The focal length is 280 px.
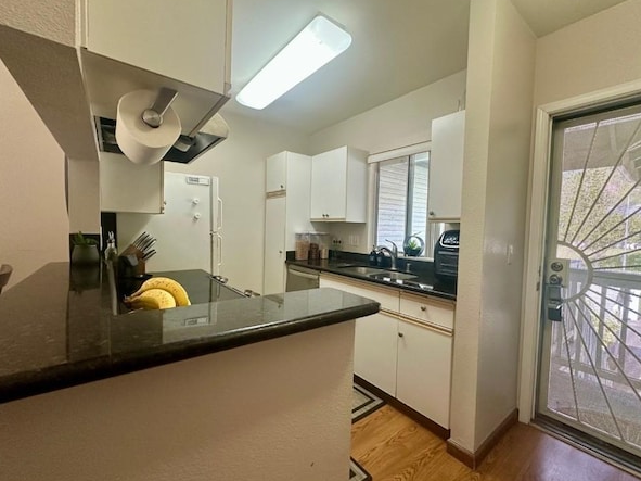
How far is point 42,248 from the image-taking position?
2.18 m

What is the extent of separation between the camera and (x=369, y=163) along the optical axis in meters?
3.06

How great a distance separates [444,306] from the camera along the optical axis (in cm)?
171

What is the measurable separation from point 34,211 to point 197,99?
7.22 feet

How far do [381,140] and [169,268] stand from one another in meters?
2.42

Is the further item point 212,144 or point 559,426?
point 559,426

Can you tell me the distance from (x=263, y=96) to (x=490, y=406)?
289 cm

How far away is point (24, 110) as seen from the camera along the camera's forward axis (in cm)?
211

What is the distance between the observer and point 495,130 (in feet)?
5.03

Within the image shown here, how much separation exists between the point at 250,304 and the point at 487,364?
1.56 metres

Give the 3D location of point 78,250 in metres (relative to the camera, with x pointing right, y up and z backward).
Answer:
(-1.29, -0.05, -1.50)

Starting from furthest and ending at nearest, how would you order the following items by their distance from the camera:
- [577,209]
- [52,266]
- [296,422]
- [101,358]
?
[577,209]
[52,266]
[296,422]
[101,358]

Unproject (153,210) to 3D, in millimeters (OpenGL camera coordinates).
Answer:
(-1292, 235, -2176)

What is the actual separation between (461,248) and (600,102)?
1.18 meters

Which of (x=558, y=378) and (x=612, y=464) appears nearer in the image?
(x=612, y=464)

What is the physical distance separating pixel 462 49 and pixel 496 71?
2.07 ft

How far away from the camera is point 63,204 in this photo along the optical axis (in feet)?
7.39

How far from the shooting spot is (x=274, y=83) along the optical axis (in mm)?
2311

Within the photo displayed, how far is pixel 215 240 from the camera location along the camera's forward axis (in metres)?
2.81

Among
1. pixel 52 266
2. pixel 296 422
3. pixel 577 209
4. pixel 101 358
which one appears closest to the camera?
pixel 101 358

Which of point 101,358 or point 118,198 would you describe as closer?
point 101,358

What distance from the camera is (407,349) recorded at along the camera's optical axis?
191cm

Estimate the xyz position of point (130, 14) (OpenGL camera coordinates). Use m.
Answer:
(-0.43, 0.52, -0.64)
